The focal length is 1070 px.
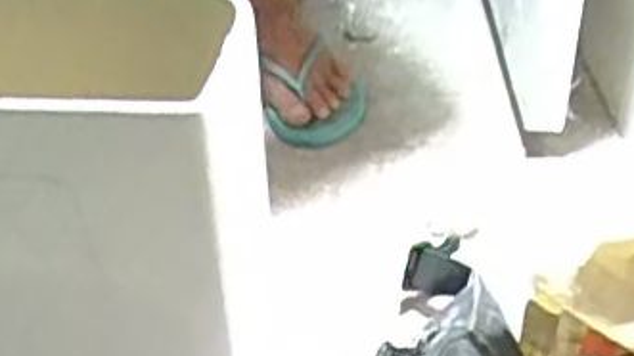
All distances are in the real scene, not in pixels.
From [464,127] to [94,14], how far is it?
501 mm

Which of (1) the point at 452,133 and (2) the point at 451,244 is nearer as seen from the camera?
(2) the point at 451,244

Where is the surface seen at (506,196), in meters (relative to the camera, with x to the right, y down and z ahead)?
(0.198, 0.019, 1.136)

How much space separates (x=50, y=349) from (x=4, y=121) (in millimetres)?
187

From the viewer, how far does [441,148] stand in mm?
1113

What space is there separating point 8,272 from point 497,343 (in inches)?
14.10

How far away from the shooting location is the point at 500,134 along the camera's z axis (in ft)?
3.591

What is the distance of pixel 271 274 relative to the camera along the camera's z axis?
0.965 meters

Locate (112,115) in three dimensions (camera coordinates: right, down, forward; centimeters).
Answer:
(-11.3, -3.4, 58.7)

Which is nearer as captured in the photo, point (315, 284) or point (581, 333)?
point (581, 333)

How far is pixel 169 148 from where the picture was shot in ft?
1.961

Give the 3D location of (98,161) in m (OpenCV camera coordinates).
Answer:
(-0.125, -0.009, 0.606)

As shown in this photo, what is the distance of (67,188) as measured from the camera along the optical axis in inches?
24.48

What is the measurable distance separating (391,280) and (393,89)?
227mm

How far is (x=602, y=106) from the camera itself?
118.8 centimetres

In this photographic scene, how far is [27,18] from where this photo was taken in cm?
75.1

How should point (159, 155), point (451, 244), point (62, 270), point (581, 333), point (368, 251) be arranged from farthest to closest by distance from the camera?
1. point (368, 251)
2. point (451, 244)
3. point (581, 333)
4. point (62, 270)
5. point (159, 155)

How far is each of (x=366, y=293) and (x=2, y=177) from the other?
1.406 ft

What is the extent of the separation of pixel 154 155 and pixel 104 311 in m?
0.139

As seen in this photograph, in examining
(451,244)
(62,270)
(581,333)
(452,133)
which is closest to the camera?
(62,270)

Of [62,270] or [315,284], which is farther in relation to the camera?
[315,284]

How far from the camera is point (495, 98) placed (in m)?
1.151

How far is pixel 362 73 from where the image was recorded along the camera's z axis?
3.771ft
